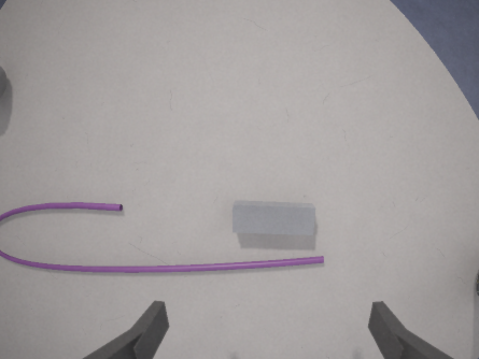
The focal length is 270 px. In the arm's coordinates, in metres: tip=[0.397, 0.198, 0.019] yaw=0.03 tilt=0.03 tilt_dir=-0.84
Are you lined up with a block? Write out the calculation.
Block: pixel (273, 217)
Spot straight below the gripper: (266, 251)
Error right in the picture ≈ 0.006 m
Error up in the picture ≈ 0.032 m
Picture right, in the arm's axes = (cos(yaw), sin(yaw)) = (cos(0.03), sin(0.03)) = (1.000, 0.030)
Picture up, in the arm's axes = (-sin(yaw), cos(yaw)) = (-0.030, 1.000)
Move = error right × picture right + error up × picture up = 0.006 × (1.000, 0.030) + 0.032 × (-0.030, 1.000) = (0.005, 0.032) m
Target = tip + move = (0.397, 0.198) + (0.005, 0.032) = (0.402, 0.230) m
Length of the move = √(0.005² + 0.032²) = 0.032 m
Lined up (within 0.02 m)? 0.032 ≥ 0.02, so no
